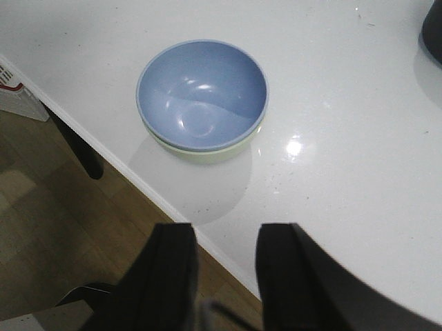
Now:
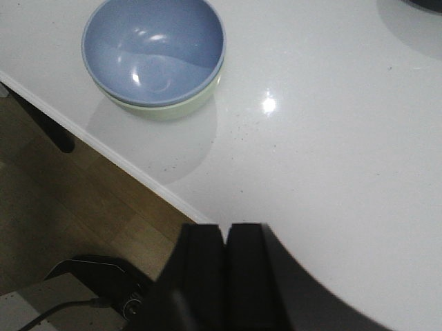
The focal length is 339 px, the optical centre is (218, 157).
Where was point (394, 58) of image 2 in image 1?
[429, 123]
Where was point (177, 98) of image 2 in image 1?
[219, 146]
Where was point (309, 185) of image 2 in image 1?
[340, 242]
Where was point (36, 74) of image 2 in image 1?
[89, 110]
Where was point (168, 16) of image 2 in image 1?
[216, 68]
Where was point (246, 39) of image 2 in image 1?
[285, 93]
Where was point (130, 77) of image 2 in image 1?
[176, 121]
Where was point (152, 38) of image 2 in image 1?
[199, 87]
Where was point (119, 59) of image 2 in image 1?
[167, 104]
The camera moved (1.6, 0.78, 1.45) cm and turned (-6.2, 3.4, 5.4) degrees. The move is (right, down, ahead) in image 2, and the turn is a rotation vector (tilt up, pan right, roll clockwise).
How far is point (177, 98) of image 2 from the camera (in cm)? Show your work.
Same point in image 1: (219, 146)
Lens distortion: small
Corrected for the turn = (219, 146) rotated by (6.2, -3.4, -5.4) degrees = (196, 110)
Parallax in x = 196 − 177 = 19 px
Pixels from centre = 196 − 218 = -22 px
Depth = (focal length × move right − pixels from centre × move ahead) ÷ parallax = (339 × 1.6 − (-22) × 1.45) ÷ 19 = (542.4 − (-31.9)) ÷ 19 = 574.3 ÷ 19 = 30.2 cm
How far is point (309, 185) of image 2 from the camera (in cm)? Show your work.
Same point in image 1: (340, 242)
Lens distortion: small
Corrected for the turn = (340, 242) rotated by (6.2, -3.4, -5.4) degrees = (321, 192)
Parallax in x = 321 − 309 = 12 px
Pixels from centre = 321 − 218 = 103 px
Depth = (focal length × move right − pixels from centre × move ahead) ÷ parallax = (339 × 1.6 − 103 × 1.45) ÷ 12 = (542.4 − 149.35) ÷ 12 = 393.05 ÷ 12 = 32.8 cm
